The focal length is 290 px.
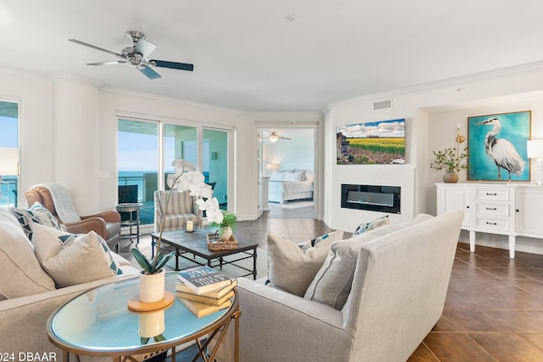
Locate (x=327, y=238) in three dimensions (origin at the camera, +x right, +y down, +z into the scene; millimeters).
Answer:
(340, 347, 1787)

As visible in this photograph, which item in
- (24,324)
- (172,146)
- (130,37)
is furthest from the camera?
(172,146)

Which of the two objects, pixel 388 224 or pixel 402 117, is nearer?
pixel 388 224

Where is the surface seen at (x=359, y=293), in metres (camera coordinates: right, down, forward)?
(0.34, 0.43, 1.13)

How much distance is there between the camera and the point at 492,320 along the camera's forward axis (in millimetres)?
2344

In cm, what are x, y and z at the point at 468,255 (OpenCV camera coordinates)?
(281, 107, 413)

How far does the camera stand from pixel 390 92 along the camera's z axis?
16.4 ft

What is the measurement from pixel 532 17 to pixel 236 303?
345cm

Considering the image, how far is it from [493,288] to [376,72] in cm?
297

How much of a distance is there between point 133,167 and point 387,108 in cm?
485

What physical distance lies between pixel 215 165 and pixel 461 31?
5.26 metres

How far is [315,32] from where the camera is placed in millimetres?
2917

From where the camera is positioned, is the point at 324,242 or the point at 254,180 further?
the point at 254,180

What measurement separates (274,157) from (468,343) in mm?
10573

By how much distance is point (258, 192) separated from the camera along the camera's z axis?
725cm

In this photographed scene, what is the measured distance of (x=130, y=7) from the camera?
2.52 m

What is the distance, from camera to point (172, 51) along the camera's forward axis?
3.46 metres

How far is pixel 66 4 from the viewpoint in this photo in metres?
2.51

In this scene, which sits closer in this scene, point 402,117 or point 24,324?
point 24,324

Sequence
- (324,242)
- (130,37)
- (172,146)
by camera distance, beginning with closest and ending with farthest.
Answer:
(324,242), (130,37), (172,146)

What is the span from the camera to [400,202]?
16.4ft

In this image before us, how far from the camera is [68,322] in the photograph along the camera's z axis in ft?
3.81

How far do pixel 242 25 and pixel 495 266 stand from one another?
413cm
